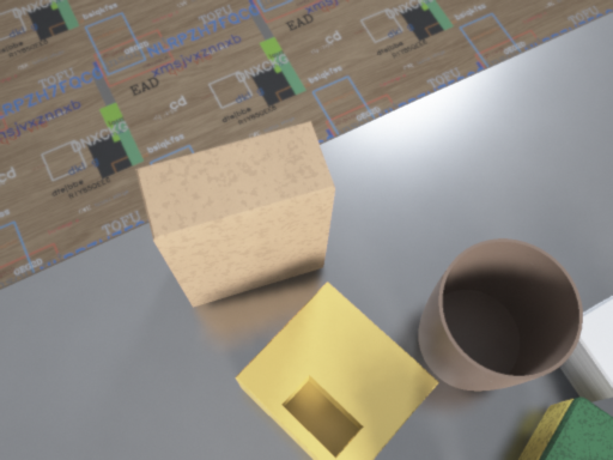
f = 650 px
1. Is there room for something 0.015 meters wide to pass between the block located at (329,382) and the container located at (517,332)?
nope
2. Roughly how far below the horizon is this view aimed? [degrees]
69°
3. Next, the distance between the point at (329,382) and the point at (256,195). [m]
0.090 meters
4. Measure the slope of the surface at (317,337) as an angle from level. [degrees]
0°
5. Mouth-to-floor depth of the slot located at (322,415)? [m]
0.017 meters
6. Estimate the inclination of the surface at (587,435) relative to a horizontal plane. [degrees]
0°
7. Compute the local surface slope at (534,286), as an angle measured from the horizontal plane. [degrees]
88°
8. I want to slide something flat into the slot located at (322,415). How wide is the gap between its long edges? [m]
0.017 meters
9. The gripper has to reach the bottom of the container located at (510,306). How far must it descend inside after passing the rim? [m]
0.062 meters
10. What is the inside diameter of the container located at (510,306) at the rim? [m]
0.054 meters
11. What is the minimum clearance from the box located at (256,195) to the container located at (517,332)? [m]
0.051 meters
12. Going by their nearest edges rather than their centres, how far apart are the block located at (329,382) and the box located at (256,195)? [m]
0.017 meters
